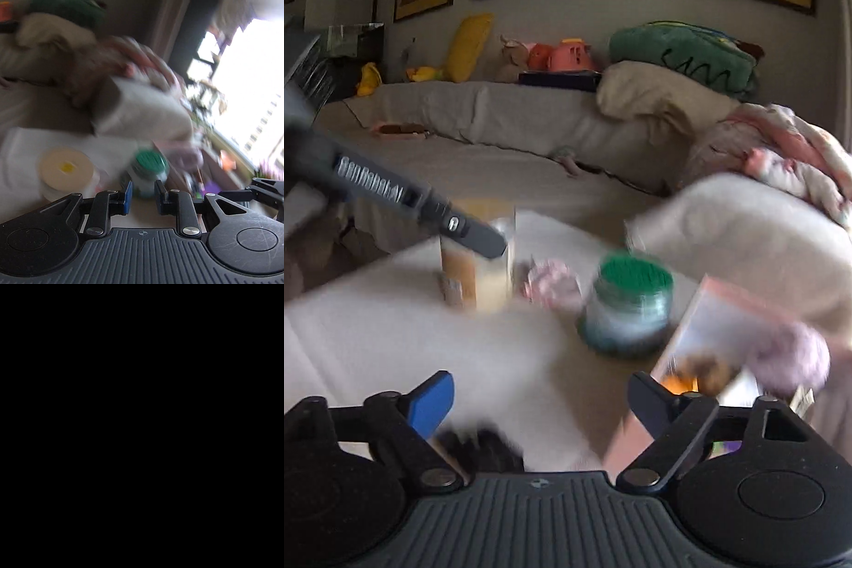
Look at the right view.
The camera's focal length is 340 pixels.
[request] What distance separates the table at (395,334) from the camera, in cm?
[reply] 30.2
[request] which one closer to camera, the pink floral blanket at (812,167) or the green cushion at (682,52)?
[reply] pink floral blanket
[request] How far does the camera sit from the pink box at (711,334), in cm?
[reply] 34.4
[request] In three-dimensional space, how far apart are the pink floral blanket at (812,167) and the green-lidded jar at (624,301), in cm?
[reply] 42.7
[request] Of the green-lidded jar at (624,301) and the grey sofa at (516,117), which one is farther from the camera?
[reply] grey sofa
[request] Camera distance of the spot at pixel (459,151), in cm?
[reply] 116.9
